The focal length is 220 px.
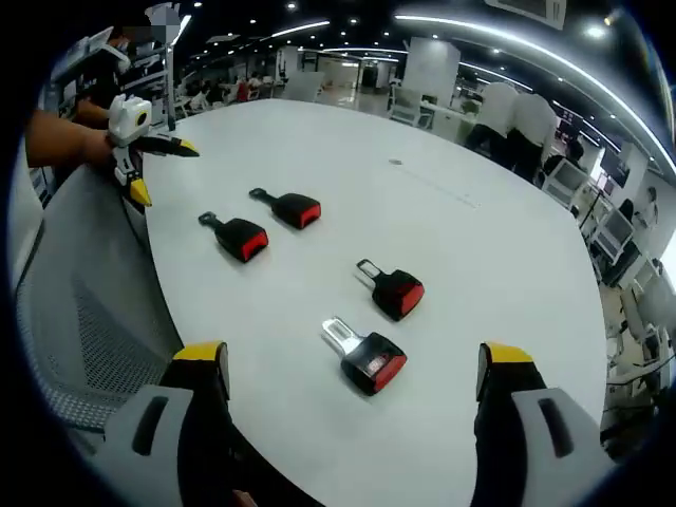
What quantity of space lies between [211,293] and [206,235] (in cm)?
11.1

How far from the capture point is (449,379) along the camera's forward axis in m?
0.194

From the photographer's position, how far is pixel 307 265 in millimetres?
279

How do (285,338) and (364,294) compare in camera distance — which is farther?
(364,294)

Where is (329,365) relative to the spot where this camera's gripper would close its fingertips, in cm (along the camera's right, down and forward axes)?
(-1.9, 4.6, 7.1)

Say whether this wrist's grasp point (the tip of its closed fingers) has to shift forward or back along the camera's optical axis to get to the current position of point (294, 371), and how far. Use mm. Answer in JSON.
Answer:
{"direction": "forward", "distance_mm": 62}

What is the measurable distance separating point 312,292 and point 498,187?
2.298ft

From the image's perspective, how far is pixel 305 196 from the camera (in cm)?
33.9

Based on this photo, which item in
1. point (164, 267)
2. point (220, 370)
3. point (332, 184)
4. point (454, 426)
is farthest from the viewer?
point (332, 184)

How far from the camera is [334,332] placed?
8.73 inches

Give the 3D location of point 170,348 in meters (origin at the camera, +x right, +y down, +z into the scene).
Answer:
(-0.193, 0.105, 0.176)

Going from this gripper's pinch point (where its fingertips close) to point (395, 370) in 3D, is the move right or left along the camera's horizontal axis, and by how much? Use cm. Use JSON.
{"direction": "right", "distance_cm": 4.2}

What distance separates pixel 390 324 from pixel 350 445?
0.136 meters

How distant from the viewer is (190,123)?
0.869m

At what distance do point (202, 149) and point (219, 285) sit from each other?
1.847ft

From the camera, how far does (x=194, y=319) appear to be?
203 millimetres

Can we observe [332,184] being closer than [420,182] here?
Yes

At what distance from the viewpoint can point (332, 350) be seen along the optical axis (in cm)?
20.8

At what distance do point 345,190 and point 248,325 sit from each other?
299 millimetres

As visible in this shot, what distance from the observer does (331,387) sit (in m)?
0.182

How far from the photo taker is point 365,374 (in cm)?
17.2

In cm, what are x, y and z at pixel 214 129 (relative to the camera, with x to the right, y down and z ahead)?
(-54.9, -52.4, 72.5)

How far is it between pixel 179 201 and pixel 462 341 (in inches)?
20.52

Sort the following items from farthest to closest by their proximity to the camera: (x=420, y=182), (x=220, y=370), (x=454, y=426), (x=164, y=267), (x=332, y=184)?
(x=420, y=182) → (x=332, y=184) → (x=164, y=267) → (x=454, y=426) → (x=220, y=370)

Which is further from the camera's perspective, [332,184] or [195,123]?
[195,123]

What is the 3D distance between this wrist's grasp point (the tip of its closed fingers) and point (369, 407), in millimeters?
94

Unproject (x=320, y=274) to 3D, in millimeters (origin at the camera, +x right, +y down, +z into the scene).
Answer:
(-30, 25, 272)
